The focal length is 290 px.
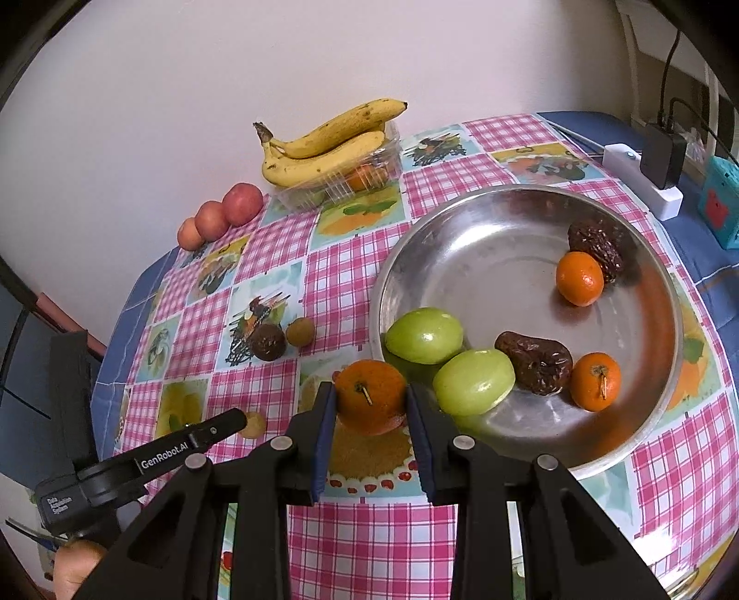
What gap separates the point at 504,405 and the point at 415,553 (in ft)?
0.372

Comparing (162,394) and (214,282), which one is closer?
(162,394)

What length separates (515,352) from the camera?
0.158 metres

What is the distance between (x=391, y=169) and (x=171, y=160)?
0.476m

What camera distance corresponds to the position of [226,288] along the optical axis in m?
0.361

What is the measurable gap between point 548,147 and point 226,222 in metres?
0.560

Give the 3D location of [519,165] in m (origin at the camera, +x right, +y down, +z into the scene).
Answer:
(0.184, -0.184, 0.271)

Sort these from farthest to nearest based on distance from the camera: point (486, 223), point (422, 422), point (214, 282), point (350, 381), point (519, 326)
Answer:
1. point (214, 282)
2. point (486, 223)
3. point (519, 326)
4. point (350, 381)
5. point (422, 422)

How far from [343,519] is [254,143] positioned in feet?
1.857

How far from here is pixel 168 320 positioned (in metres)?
0.403

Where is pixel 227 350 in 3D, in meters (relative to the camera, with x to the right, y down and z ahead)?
(-0.162, 0.038, 0.299)

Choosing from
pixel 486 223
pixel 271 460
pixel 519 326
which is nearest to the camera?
pixel 271 460

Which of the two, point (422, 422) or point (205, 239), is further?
point (205, 239)

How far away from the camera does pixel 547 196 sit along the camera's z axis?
0.648 feet

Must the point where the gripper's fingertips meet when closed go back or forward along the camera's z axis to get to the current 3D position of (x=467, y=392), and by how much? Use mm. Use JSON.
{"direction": "forward", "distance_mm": 20}

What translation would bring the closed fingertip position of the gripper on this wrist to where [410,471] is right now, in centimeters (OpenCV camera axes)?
(2.7, 6.5, 3.6)

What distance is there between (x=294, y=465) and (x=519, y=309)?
0.189 metres

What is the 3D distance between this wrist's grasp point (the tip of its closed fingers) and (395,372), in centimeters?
1.7

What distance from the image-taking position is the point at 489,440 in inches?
5.95

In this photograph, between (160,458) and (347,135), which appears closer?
(160,458)

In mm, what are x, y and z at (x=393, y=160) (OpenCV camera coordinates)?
(32, -199, 320)

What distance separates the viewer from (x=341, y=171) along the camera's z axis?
314 mm

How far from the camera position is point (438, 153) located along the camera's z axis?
352mm

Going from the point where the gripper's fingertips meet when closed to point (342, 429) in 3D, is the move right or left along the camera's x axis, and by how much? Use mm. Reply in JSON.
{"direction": "left", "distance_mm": 20}

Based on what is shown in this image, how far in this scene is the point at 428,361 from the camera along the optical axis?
177 mm

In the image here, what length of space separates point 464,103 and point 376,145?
20.6 centimetres

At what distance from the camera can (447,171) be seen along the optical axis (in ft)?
1.028
